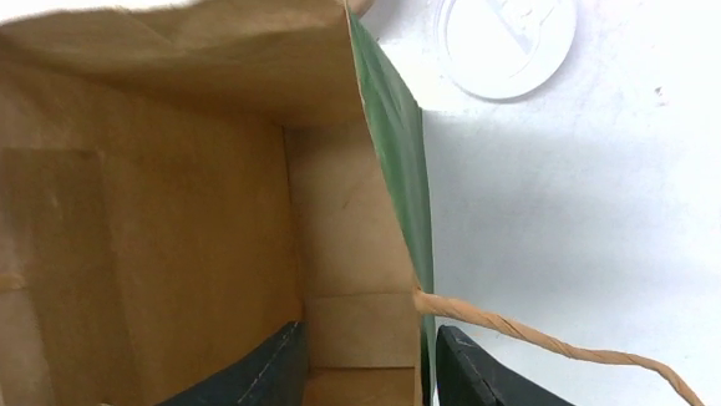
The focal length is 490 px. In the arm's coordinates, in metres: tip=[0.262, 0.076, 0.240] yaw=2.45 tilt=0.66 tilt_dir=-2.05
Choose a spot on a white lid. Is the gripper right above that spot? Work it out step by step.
White lid: pixel (503, 25)
Spot straight below the gripper: (424, 229)
Gap right in the picture ≈ 0.051 m
Gap up in the picture ≈ 0.144 m
Picture right, in the arm's axes = (cos(yaw), sin(yaw)) = (cos(2.45), sin(2.45)) = (-0.770, 0.638)
Picture up, in the arm's axes = (-sin(yaw), cos(yaw)) = (-0.638, -0.770)
Move = gap right · picture right + gap up · picture up = 0.051 · (-0.770, 0.638) + 0.144 · (-0.638, -0.770) = (-0.131, -0.078) m
Goal = tip + move = (0.262, 0.076) + (-0.131, -0.078) = (0.131, -0.002) m
Length of the move = √((-0.131)² + (-0.078)²) = 0.152 m
Lined up (within 0.02 m)? 0.152 ≥ 0.02, so no
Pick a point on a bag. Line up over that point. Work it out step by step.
Bag: pixel (204, 179)
Spot straight below the gripper: (424, 229)
Gap right in the picture ≈ -0.113 m
Gap up in the picture ≈ 0.040 m
Picture right, in the arm's axes = (cos(yaw), sin(yaw)) = (cos(2.45), sin(2.45)) = (-0.770, 0.638)
Picture up, in the arm's axes = (-sin(yaw), cos(yaw)) = (-0.638, -0.770)
Move = gap right · picture right + gap up · picture up = -0.113 · (-0.770, 0.638) + 0.040 · (-0.638, -0.770) = (0.061, -0.103) m
Goal = tip + move = (0.262, 0.076) + (0.061, -0.103) = (0.323, -0.027) m
Length of the move = √(0.061² + (-0.103)²) = 0.120 m
Lined up already (within 0.02 m)? 0.120 ≥ 0.02, so no
